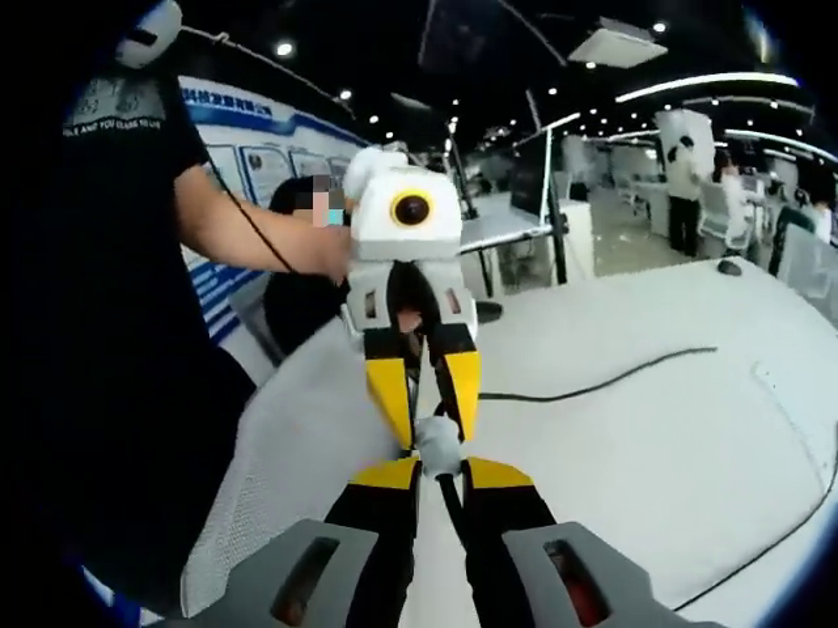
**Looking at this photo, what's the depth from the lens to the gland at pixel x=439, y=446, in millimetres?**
113 millimetres or so.

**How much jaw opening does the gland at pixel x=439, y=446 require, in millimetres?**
roughly 20 millimetres

